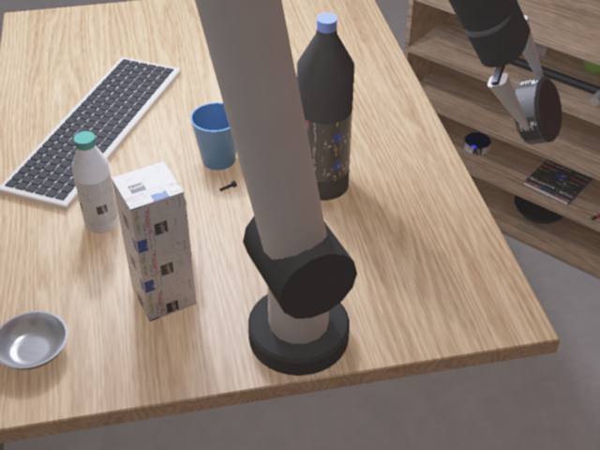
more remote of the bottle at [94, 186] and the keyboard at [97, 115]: the keyboard
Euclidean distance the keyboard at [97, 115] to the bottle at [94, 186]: 1.0ft
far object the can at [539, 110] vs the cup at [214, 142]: the cup
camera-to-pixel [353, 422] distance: 7.3ft
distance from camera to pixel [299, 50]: 5.8ft
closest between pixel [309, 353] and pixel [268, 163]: pixel [268, 163]
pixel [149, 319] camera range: 4.0ft
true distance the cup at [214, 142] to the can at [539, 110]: 1.8ft
